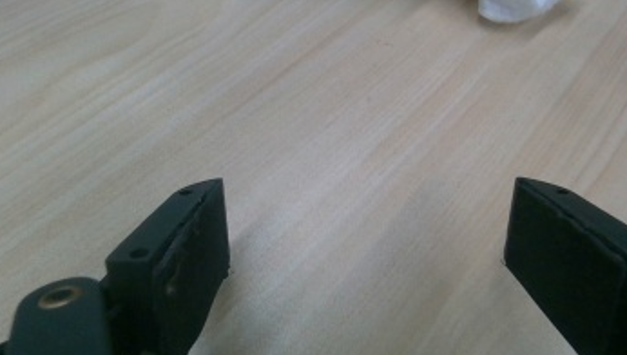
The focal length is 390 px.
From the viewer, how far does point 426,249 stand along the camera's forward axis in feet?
0.395

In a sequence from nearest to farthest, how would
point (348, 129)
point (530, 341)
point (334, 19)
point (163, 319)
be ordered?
point (163, 319) → point (530, 341) → point (348, 129) → point (334, 19)

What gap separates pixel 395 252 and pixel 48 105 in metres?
0.125

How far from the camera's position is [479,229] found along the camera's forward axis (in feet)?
0.409

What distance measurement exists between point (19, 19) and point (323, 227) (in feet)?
0.461

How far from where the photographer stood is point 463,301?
11.3cm

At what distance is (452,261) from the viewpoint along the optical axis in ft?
0.390

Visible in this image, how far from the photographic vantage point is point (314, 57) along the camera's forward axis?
6.09 inches

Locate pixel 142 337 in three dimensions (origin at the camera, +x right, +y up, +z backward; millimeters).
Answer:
(-28, -26, -65)

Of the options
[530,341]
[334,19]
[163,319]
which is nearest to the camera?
[163,319]

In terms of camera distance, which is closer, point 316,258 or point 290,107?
point 316,258

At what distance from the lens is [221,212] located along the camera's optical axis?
9.1 centimetres

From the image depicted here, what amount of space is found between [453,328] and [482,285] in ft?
0.055

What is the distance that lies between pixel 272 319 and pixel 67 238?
0.063 meters

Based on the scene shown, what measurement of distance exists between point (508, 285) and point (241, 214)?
8.4cm

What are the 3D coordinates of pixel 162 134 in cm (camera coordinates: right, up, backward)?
(-5.0, 1.4, -13.3)

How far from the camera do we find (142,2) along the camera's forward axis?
0.161 meters

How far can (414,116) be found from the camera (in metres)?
0.144

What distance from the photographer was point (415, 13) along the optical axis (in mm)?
172

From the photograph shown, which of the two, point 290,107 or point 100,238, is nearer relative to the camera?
point 100,238

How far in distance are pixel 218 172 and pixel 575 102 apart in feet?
0.466

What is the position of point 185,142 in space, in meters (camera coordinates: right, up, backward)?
(-0.042, 0.012, -0.132)

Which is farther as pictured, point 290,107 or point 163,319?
point 290,107
